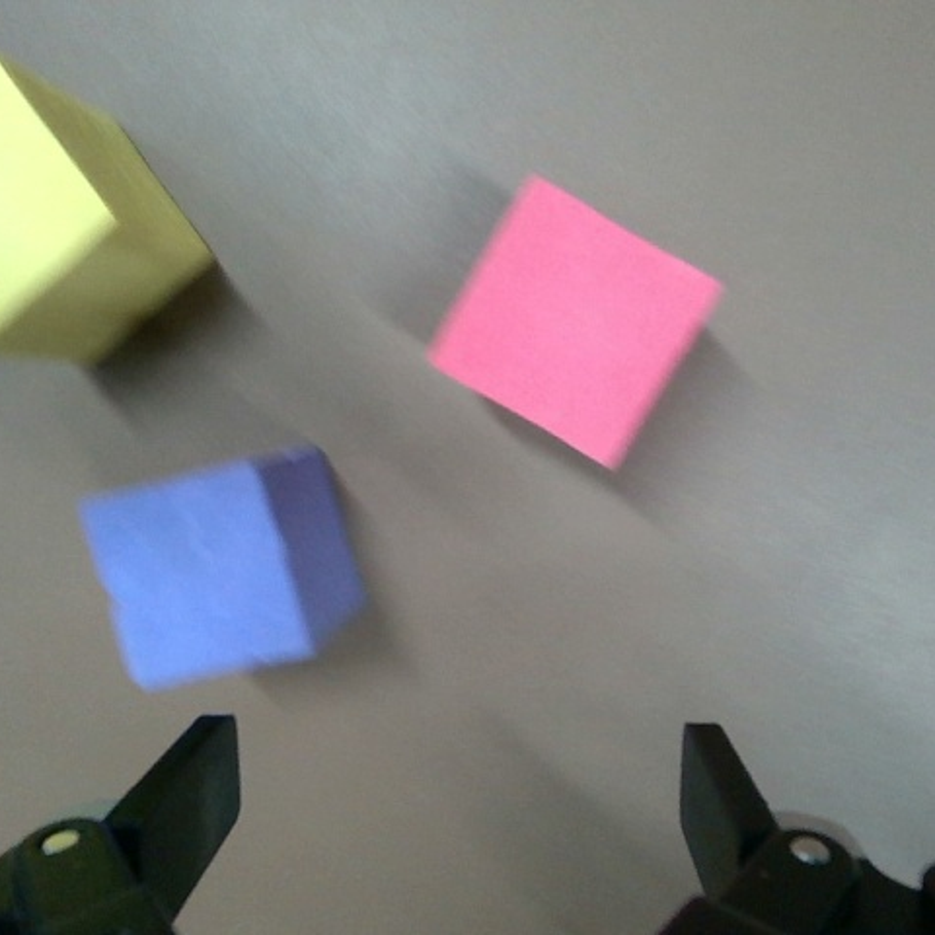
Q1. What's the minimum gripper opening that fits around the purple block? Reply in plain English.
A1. The purple block measures 78 mm across.

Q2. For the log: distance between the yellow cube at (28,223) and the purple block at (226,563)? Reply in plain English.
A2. The distance from the yellow cube at (28,223) to the purple block at (226,563) is 113 mm.

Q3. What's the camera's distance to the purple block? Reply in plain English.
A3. From the lens, the purple block is about 224 mm away.

